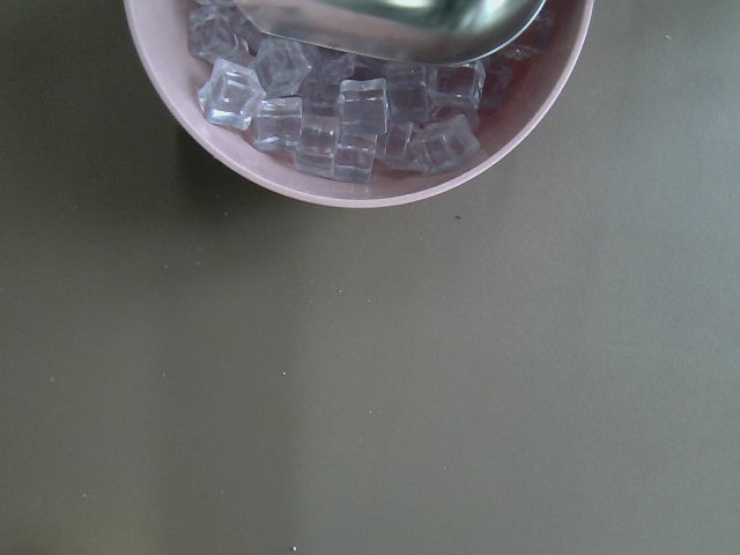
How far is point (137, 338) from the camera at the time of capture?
1.091 ft

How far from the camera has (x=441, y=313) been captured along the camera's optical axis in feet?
1.089

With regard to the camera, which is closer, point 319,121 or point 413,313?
point 319,121

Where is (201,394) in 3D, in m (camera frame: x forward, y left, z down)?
(0.336, 0.107, 0.075)

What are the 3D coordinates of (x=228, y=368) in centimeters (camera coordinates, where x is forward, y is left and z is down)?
(33.4, 8.9, 5.8)

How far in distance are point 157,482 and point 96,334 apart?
102mm

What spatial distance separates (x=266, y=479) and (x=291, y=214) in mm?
169

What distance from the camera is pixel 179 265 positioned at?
329mm

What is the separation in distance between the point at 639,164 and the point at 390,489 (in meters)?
0.254

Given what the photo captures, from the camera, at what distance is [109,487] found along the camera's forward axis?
1.117 ft

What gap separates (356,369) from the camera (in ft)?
1.098

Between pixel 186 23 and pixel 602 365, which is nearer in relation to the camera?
pixel 186 23

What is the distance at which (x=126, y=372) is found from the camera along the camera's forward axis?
0.334 metres

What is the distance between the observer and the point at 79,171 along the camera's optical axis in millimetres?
324

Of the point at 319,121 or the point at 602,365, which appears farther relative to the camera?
the point at 602,365

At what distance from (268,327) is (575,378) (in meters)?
0.194

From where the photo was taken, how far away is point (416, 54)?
0.237 metres

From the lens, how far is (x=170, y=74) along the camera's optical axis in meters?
0.238

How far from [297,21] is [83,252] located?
0.195 m

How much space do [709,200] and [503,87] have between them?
15.6cm

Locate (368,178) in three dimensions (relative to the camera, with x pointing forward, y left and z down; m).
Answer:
(0.278, 0.002, -0.050)
